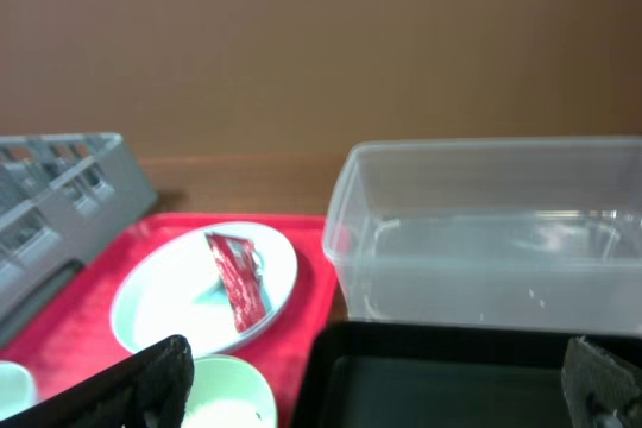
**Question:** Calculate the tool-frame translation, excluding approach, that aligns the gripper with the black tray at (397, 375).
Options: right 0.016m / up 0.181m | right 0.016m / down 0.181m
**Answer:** right 0.016m / down 0.181m

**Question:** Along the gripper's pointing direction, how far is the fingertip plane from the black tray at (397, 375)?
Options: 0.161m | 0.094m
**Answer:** 0.161m

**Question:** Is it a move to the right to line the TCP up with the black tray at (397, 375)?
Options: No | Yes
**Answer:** Yes

